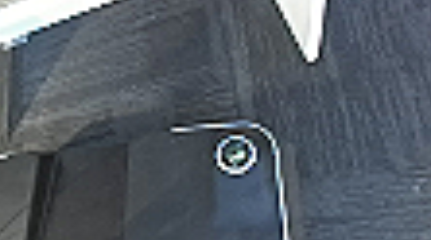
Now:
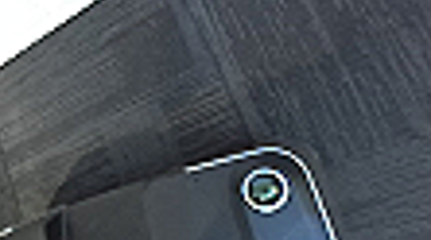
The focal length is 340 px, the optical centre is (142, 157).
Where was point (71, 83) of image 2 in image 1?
[99, 57]
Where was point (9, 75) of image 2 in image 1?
[46, 38]
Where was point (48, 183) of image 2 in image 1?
[53, 140]
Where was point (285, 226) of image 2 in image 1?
[244, 188]
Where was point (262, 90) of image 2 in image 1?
[264, 98]
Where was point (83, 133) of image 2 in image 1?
[97, 102]
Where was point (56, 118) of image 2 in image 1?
[77, 84]
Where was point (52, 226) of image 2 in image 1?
[45, 160]
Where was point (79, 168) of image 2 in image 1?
[84, 132]
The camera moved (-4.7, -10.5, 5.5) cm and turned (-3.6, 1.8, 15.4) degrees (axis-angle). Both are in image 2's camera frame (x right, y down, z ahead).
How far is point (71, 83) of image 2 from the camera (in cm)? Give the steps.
In image 1: (99, 57)
Lens distortion: small
Corrected for the turn = (99, 57) rotated by (3.6, -1.8, -15.4) degrees = (59, 50)
Disparity in y = 50 - 83 = -33 px
Pixels from centre = 50 - 157 = -107 px
Depth = (focal length × move down - pixels from centre × move ahead) / disparity = (340 × (-10.5) - (-107) × 5.5) / (-33) = (-3570 - (-588.5)) / (-33) = -2981.5 / (-33) = 90.3 cm
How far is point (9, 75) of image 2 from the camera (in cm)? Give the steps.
In image 1: (46, 38)
Lens distortion: small
Corrected for the turn = (46, 38) rotated by (3.6, -1.8, -15.4) degrees = (0, 45)
Disparity in y = 45 - 75 = -30 px
Pixels from centre = 45 - 157 = -112 px
Depth = (focal length × move down - pixels from centre × move ahead) / disparity = (340 × (-10.5) - (-112) × 5.5) / (-30) = (-3570 - (-616)) / (-30) = -2954 / (-30) = 98.5 cm
